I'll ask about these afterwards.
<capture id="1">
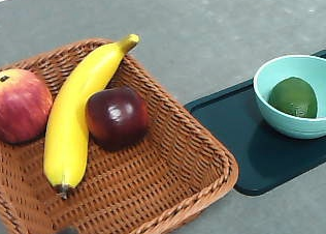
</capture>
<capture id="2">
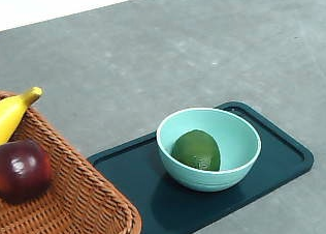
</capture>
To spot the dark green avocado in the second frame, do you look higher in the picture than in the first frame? No.
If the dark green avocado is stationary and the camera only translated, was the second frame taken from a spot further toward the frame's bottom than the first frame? No.
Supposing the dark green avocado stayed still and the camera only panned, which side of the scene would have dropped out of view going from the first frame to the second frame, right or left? Left.
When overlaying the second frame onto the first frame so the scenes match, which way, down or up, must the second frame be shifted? Up.
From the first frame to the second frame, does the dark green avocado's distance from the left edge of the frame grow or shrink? Shrink.
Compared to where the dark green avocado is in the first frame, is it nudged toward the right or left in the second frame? Left.
